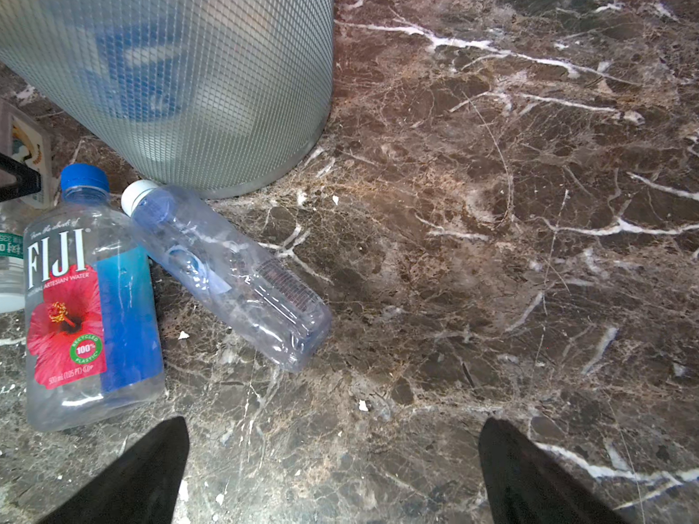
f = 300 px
Weighing the white cap at (139, 189) against the bottle at (94, 347) for camera distance, the nearer is the bottle.
